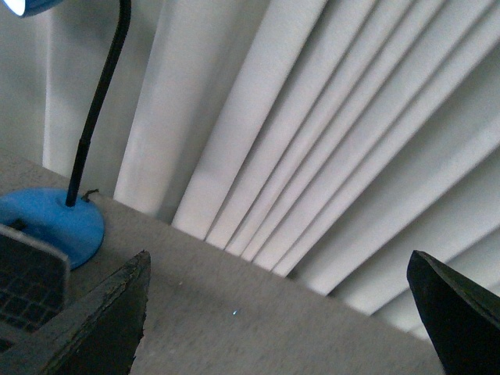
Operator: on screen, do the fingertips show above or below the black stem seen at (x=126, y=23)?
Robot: Below
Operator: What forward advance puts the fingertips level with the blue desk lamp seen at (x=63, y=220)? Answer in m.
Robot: 0.25 metres
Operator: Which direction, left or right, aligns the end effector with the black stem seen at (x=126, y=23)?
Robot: Left
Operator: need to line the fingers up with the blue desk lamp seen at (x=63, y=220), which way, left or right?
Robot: Left
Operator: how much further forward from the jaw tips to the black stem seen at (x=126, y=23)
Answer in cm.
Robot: 24 centimetres
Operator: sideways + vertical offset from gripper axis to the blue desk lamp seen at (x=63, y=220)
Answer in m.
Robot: 0.25 metres to the left / 0.16 metres down
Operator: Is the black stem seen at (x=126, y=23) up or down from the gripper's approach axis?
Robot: Up
